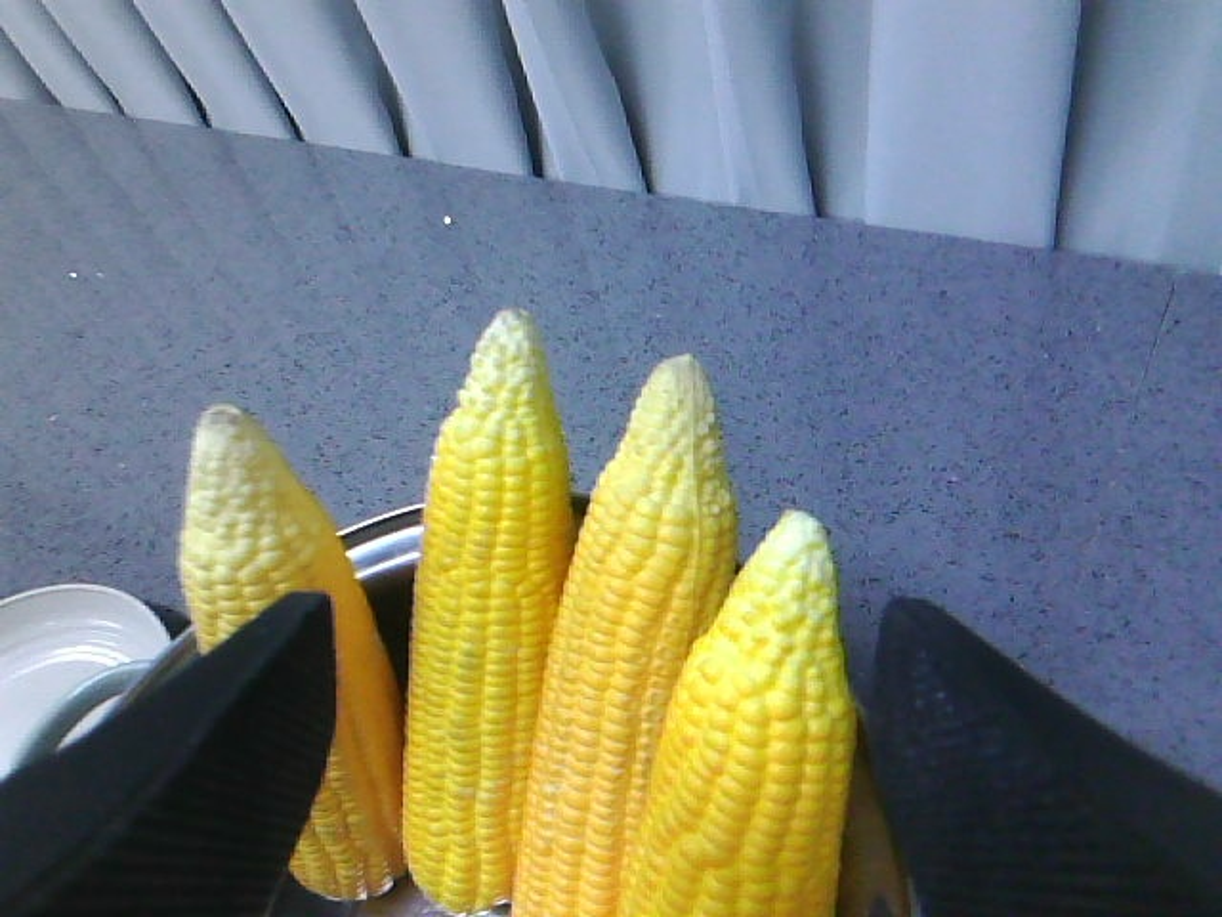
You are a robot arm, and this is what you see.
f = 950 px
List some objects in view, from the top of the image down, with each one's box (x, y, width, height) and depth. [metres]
- yellow corn cob: [403, 311, 172, 602], 0.263 m
- yellow corn cob: [514, 355, 223, 562], 0.244 m
- yellow corn cob: [179, 405, 224, 493], 0.243 m
- metal bowl: [124, 504, 787, 413], 0.322 m
- yellow corn cob: [619, 512, 236, 405], 0.206 m
- white plate: [0, 585, 170, 191], 0.492 m

